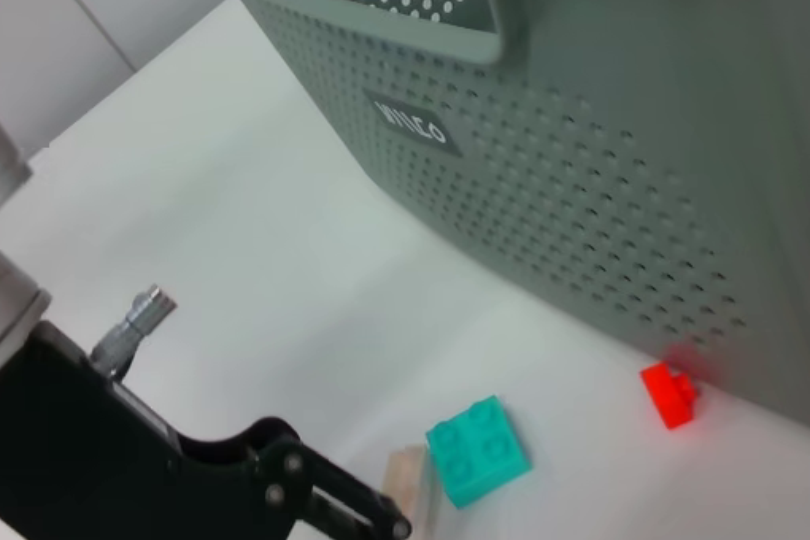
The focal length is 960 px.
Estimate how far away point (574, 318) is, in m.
0.390
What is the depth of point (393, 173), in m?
0.440
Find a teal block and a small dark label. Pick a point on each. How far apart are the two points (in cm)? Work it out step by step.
Teal block: at (475, 450), depth: about 35.6 cm
Small dark label: at (420, 124), depth: about 34.7 cm
Difference across the image: about 12.2 cm
Depth difference = 35.6 - 34.7 = 0.9 cm
Total distance = sqrt(difference across the image^2 + depth difference^2) = sqrt(12.2^2 + 0.9^2) = 12.2 cm
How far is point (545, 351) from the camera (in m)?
0.384
